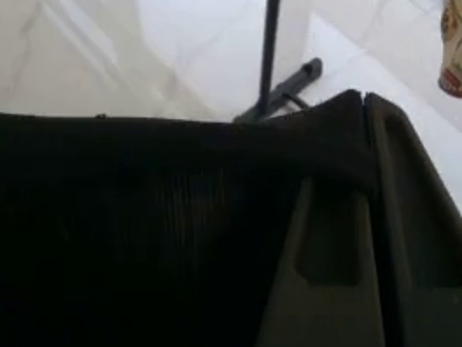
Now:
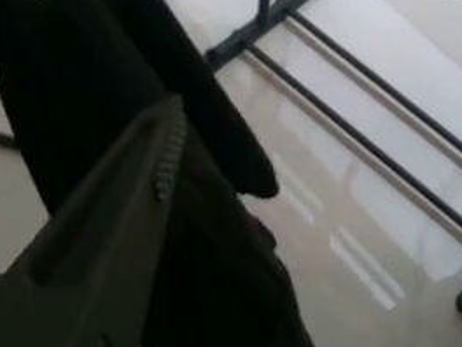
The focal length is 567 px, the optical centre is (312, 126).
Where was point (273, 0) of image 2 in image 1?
[274, 86]
